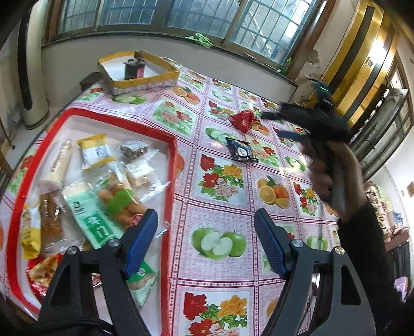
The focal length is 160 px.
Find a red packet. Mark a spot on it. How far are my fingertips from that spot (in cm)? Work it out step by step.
Where the fingertips would meet: at (204, 211), depth ≈ 13.1 cm
Red packet: at (242, 119), depth ≈ 39.5 cm
Ahead = object depth − fingertip depth = 39.5 − 13.1 = 26.4 cm
Right of the fingertips ≈ 9.7 cm
Down from the fingertips ≈ -16.8 cm
Distance = √(ahead² + right² + down²) = √(26.4² + 9.7² + (-16.8)²) = 32.8 cm
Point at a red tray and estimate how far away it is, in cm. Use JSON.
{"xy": [171, 165], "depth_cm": 22.5}
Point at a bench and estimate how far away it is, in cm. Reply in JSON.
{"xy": [91, 80], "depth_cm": 87.8}
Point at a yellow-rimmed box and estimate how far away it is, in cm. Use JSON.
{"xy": [147, 82], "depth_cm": 31.9}
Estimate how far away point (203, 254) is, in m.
0.197
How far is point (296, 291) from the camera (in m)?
0.043
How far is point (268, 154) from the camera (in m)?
0.398
